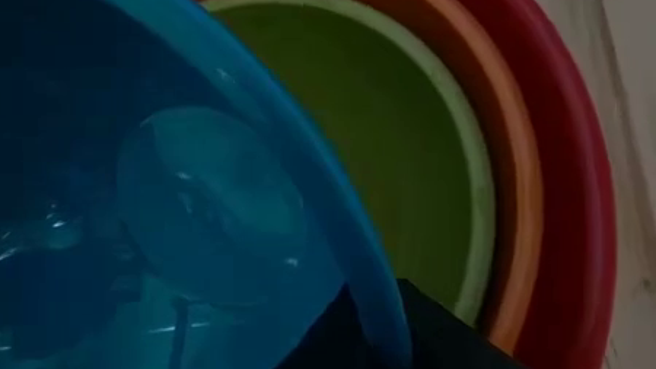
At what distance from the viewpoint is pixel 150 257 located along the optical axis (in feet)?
0.510

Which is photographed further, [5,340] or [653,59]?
[653,59]

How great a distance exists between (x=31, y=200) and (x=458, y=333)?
0.462 feet

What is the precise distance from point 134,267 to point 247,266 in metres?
0.042

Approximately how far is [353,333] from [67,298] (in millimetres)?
122

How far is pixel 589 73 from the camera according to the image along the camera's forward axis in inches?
9.55

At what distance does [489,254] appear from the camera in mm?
143

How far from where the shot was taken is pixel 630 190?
0.219m

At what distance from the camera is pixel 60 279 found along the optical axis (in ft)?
0.509

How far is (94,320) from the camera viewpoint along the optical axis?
154mm

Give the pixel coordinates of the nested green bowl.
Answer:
(400, 156)

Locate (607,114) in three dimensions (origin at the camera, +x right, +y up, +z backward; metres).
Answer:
(0.137, 0.034, -0.234)

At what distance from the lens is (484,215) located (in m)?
0.146

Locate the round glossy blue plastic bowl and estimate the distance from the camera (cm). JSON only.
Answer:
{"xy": [79, 229], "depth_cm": 15.5}

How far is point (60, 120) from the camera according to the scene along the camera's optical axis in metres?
0.139

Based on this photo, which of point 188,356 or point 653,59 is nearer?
point 188,356

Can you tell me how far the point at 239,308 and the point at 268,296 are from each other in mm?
13

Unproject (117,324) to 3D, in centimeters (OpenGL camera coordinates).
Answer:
(-7.0, -4.7, -15.4)

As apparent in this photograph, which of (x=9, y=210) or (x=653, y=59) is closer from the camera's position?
(x=9, y=210)
